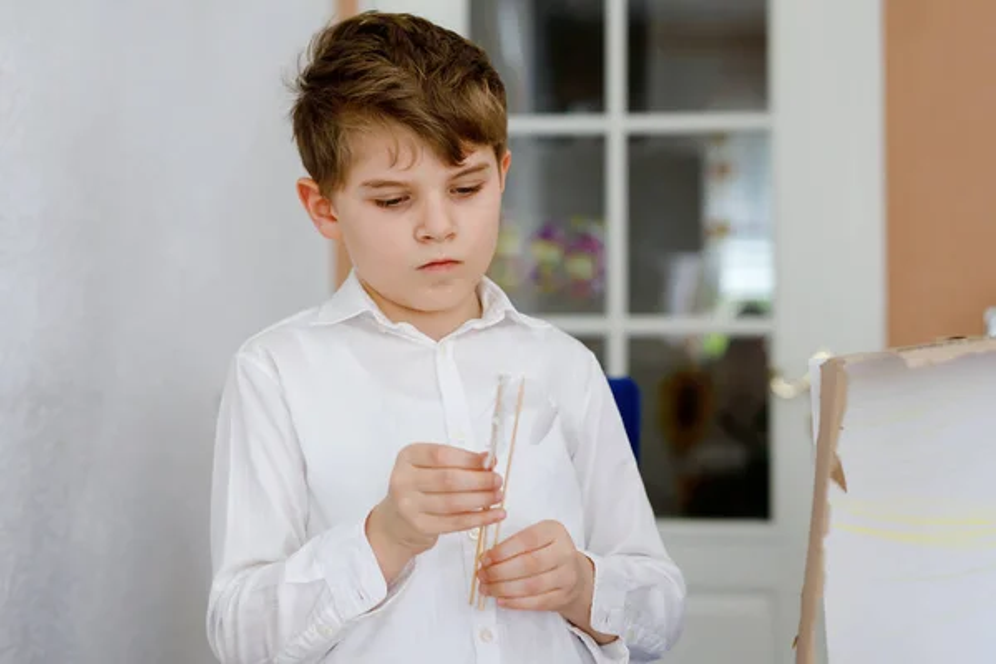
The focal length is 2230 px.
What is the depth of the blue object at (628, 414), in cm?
253.1
